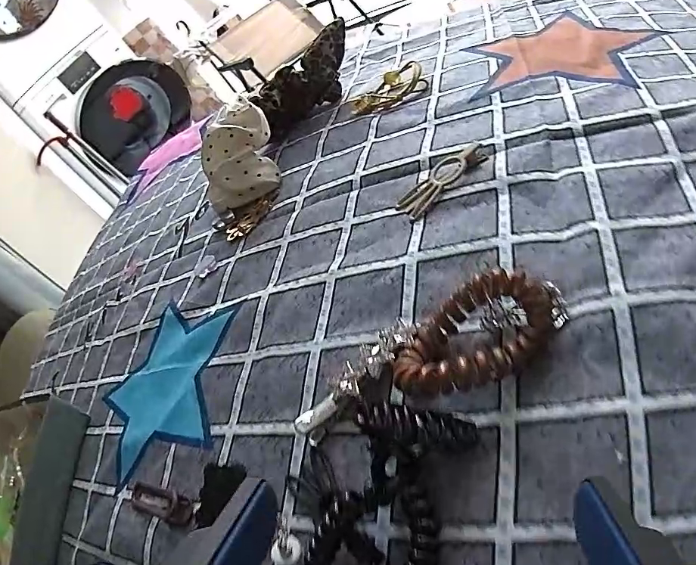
From the camera, the point at (186, 436) is more distant than the silver clip at (345, 392) by 4.5 cm.
Of the point at (667, 311) and the point at (541, 102), the more remote from the camera is the point at (541, 102).
Between the point at (436, 557) and the point at (328, 392), the one lying at greater depth is the point at (328, 392).
The point at (328, 392) and the silver clip at (345, 392) sit about 1.5 cm from each other.
